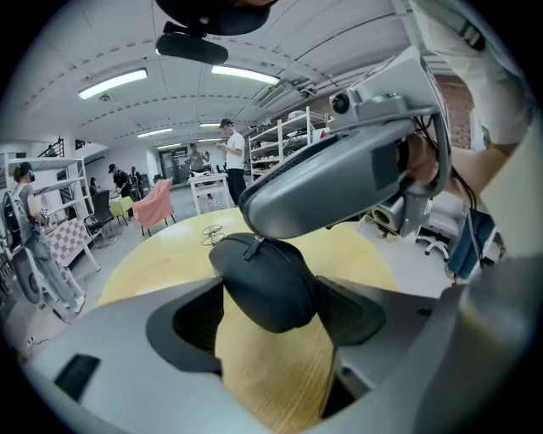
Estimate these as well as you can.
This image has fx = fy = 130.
Q1. Work out how far the surface at 270,151 is from the camera's viewpoint. Use feet. Tell me briefly.
A1. It's roughly 14.1 feet from the lens.

Q2. What's the range from the camera to the surface at 198,218? Use feet. Tell me briefly.
A2. Roughly 1.5 feet from the viewpoint.

Q3. how about the surface at 344,266, is it farther than 2 feet from the camera
Answer yes or no.
A3. No

Q4. When you look at this photo, can you tell me which of the two, the surface at 164,151 or the surface at 280,157, is positioned farther away from the camera that took it? Tell me briefly.
A4. That's the surface at 164,151.

Q5. Where along the depth axis is the surface at 370,281, counting from the camera? Use feet. Tell me briefly.
A5. It's about 0.5 feet away.

Q6. For this image, is the surface at 189,135 less than 8.2 feet away from the camera? Answer yes or no.
A6. No

